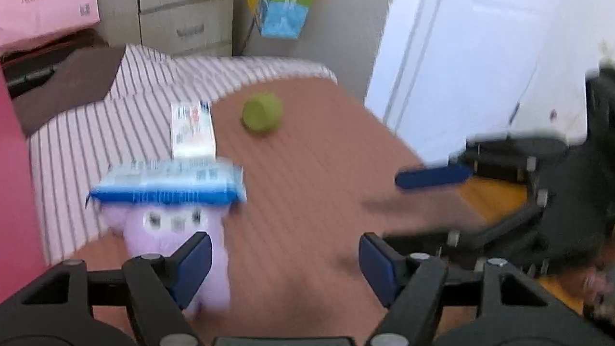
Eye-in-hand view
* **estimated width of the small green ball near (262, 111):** 4.2 cm
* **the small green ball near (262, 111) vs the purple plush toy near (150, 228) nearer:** The purple plush toy
